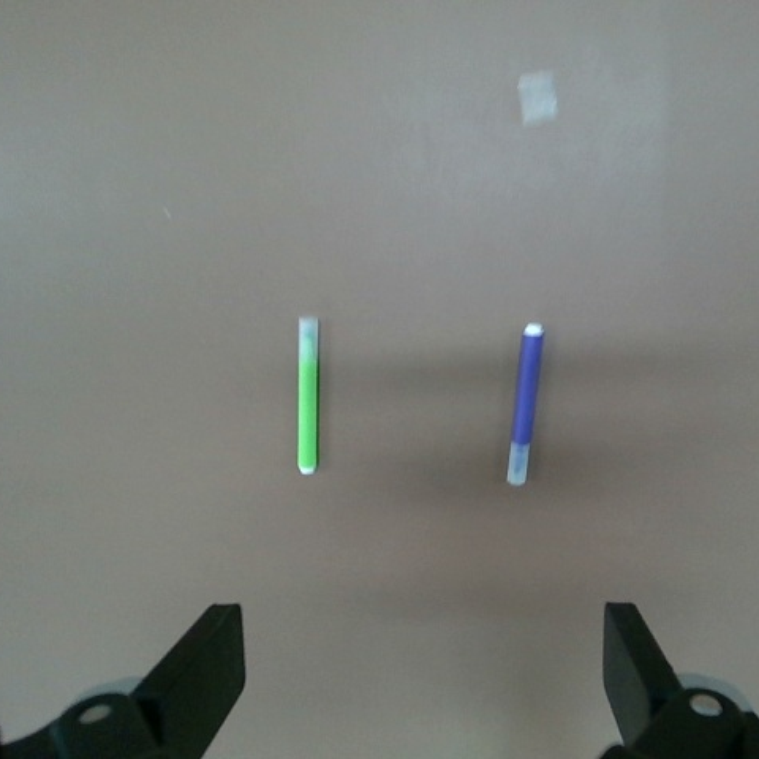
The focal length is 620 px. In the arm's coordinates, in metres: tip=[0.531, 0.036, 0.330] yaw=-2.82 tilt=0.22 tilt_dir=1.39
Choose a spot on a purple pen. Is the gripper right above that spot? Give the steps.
Purple pen: at (530, 356)
Spot straight below the gripper: (494, 349)
Gap right in the picture: about 0.028 m
Gap up in the picture: about -0.004 m
Picture right, in the arm's axes = (cos(yaw), sin(yaw)) = (cos(-2.82), sin(-2.82)) = (-0.949, -0.316)
Picture up, in the arm's axes = (-sin(yaw), cos(yaw)) = (0.316, -0.949)
Move = gap right * picture right + gap up * picture up = 0.028 * (-0.949, -0.316) + (-0.004) * (0.316, -0.949) = (-0.028, -0.005) m
Goal = tip + move = (0.531, 0.036) + (-0.028, -0.005) = (0.503, 0.031) m
Length of the move = sqrt((-0.028)^2 + (-0.005)^2) = 0.028 m
Lined up (within 0.02 m)? 0.028 >= 0.02, so no
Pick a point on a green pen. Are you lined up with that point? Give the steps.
Green pen: at (309, 324)
Spot straight below the gripper: (494, 349)
Gap right in the picture: about -0.147 m
Gap up in the picture: about 0.021 m
Picture right, in the arm's axes = (cos(yaw), sin(yaw)) = (cos(-2.82), sin(-2.82)) = (-0.949, -0.316)
Picture up, in the arm's axes = (-sin(yaw), cos(yaw)) = (0.316, -0.949)
Move = gap right * picture right + gap up * picture up = -0.147 * (-0.949, -0.316) + 0.021 * (0.316, -0.949) = (0.146, 0.027) m
Goal = tip + move = (0.531, 0.036) + (0.146, 0.027) = (0.677, 0.063) m
Length of the move = sqrt(0.146^2 + 0.027^2) = 0.148 m
Lined up (within 0.02 m)? 0.148 >= 0.02, so no
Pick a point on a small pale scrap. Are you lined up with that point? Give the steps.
Small pale scrap: at (538, 95)
Spot straight below the gripper: (494, 349)
Gap right in the picture: about 0.032 m
Gap up in the picture: about 0.183 m
Picture right, in the arm's axes = (cos(yaw), sin(yaw)) = (cos(-2.82), sin(-2.82)) = (-0.949, -0.316)
Picture up, in the arm's axes = (-sin(yaw), cos(yaw)) = (0.316, -0.949)
Move = gap right * picture right + gap up * picture up = 0.032 * (-0.949, -0.316) + 0.183 * (0.316, -0.949) = (0.027, -0.184) m
Goal = tip + move = (0.531, 0.036) + (0.027, -0.184) = (0.558, -0.148) m
Length of the move = sqrt(0.027^2 + (-0.184)^2) = 0.186 m
Lined up (within 0.02 m)? 0.186 >= 0.02, so no
